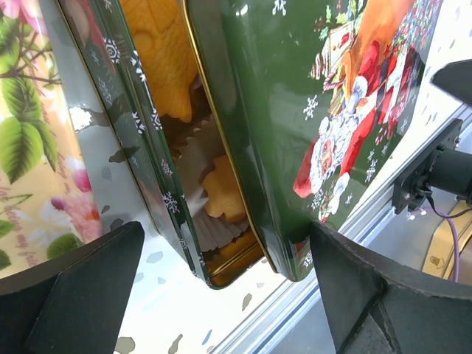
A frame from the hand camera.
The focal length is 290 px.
How far away from the viewer does the lid at (312, 81) sit? Measure in cm. Leave out the unit. 10.0
Identify whether the lid at (312, 81) is left or right of the gripper in the image. right
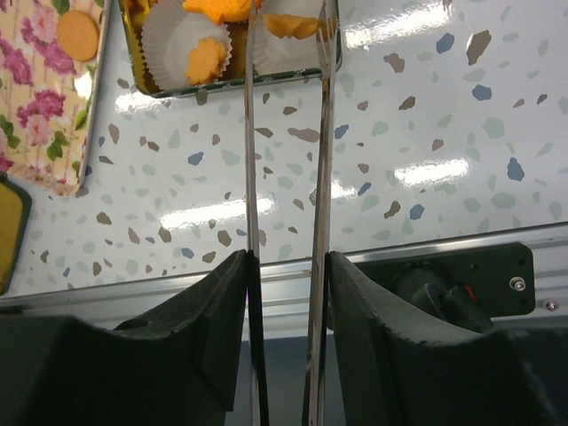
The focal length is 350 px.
How far away from the viewer does the floral tray at (48, 89) sit? Measure in cm. Leave out the unit. 35.8
Identify whether the floral tray at (48, 89) is left or right of the gripper in the image. left
